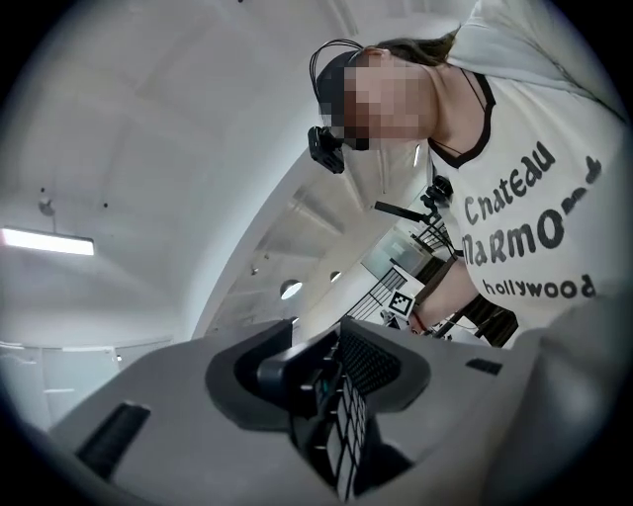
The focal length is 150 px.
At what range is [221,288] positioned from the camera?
1.385 metres

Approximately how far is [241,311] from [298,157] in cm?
502.0

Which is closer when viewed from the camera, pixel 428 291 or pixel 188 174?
pixel 428 291

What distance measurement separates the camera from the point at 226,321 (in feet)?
13.920

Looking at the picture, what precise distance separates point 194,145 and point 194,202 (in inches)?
32.33

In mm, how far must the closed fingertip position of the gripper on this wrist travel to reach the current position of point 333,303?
6978

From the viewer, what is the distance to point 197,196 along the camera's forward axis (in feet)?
5.984

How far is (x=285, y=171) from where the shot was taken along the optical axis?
1058mm

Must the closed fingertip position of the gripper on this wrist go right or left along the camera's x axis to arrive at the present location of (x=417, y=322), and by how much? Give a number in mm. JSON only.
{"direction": "right", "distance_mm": 262}

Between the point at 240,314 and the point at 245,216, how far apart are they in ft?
15.086

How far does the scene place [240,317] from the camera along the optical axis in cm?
459.1

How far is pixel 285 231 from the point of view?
3512 mm

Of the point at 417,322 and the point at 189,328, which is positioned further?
the point at 189,328

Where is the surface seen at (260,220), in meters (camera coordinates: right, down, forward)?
(-0.460, -0.246, 1.208)

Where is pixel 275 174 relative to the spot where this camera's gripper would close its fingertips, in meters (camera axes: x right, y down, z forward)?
(-0.326, -0.660, 0.994)

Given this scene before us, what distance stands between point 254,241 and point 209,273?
677 mm

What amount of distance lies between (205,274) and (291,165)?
1459 millimetres

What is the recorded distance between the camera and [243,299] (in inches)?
162.99

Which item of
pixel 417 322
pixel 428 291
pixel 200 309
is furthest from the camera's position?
pixel 200 309

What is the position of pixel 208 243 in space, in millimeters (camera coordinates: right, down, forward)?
(-1224, -73, 1501)

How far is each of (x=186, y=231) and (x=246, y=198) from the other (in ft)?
5.081

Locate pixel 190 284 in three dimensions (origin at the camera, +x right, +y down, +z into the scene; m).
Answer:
(-1.705, 0.469, 1.673)

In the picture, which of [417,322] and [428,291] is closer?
[417,322]

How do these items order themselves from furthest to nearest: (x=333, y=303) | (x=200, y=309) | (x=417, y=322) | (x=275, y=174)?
(x=333, y=303), (x=200, y=309), (x=275, y=174), (x=417, y=322)

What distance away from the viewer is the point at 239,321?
15.456 feet

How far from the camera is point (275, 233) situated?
3.353 m

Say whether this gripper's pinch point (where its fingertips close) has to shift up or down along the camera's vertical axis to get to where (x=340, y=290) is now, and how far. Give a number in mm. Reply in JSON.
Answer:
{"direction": "down", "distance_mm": 1788}
